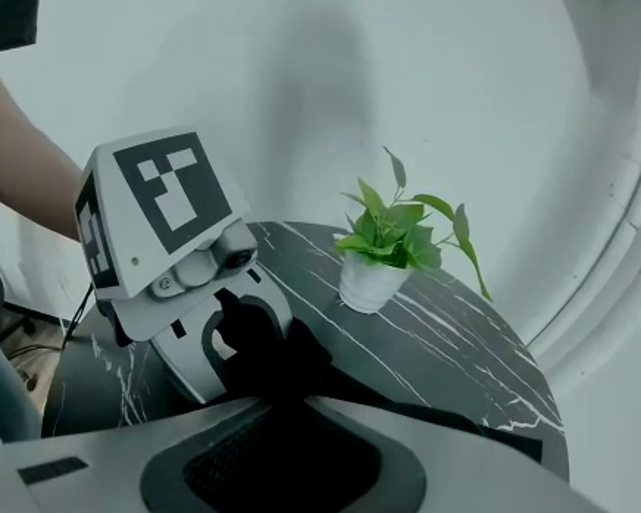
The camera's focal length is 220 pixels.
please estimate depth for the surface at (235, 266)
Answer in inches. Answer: ~5.4 in.
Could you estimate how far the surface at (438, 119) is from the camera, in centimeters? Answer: ~51.6 cm.
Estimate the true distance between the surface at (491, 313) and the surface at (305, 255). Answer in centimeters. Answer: ~46.5 cm.
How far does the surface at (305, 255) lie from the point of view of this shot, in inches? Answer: ~17.9 in.
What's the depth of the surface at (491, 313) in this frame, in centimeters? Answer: ~46.6 cm.
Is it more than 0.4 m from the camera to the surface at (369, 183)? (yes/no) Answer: Yes.
